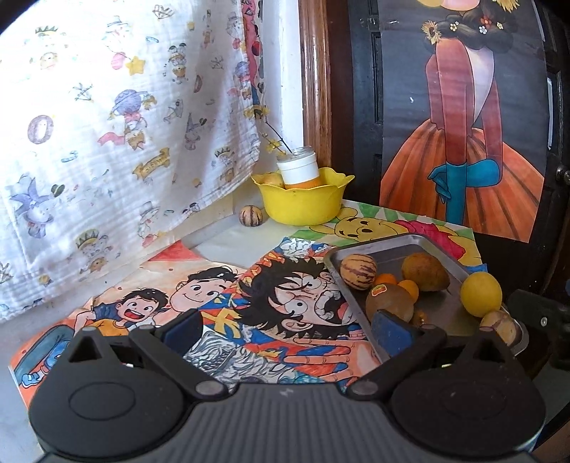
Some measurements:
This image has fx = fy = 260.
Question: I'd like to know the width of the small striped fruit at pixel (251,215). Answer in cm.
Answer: The small striped fruit at pixel (251,215): about 5 centimetres.

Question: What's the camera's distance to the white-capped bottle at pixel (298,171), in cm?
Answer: That's 51 centimetres.

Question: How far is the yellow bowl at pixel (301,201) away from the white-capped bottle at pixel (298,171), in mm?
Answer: approx 65 millimetres

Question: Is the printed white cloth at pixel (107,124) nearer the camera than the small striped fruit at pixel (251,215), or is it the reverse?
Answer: Should be the printed white cloth.

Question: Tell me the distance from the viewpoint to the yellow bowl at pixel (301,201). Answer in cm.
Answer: The depth is 50 centimetres.

